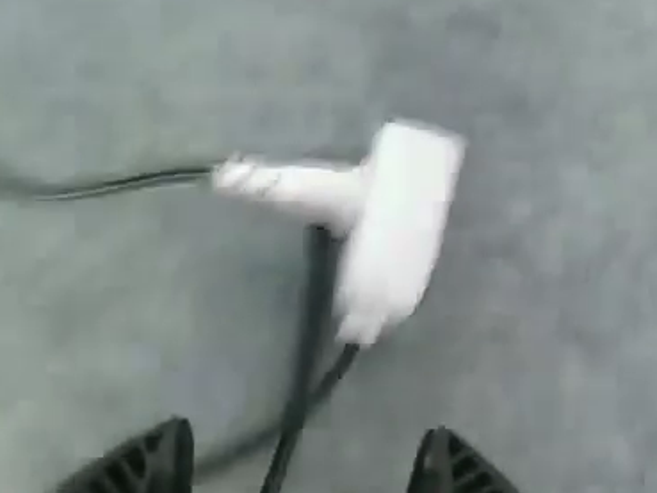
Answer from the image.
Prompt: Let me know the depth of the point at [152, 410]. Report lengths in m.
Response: 0.207

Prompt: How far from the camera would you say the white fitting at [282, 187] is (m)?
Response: 0.218

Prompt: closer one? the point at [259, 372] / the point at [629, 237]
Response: point at [259, 372]

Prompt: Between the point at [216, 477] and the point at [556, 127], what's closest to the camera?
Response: point at [216, 477]

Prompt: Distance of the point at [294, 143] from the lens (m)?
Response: 0.241

